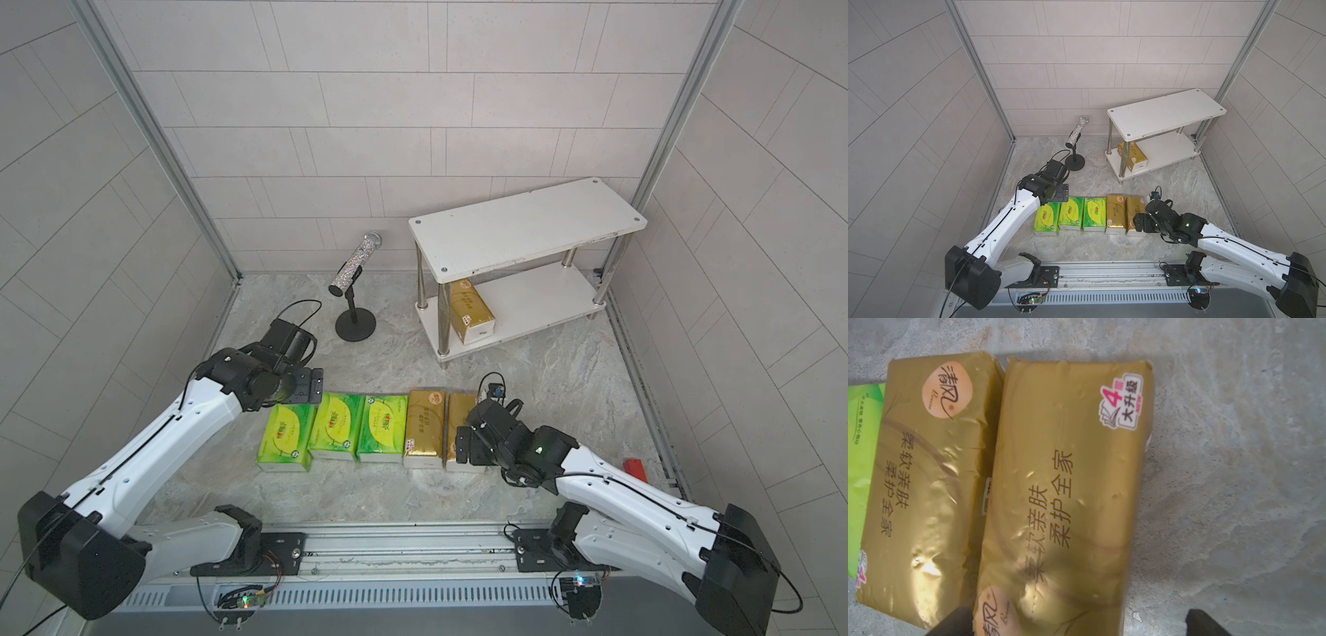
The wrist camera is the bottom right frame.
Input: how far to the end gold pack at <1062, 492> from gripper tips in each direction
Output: Left by 0.8cm, then up by 3.9cm, then forward by 3.2cm.
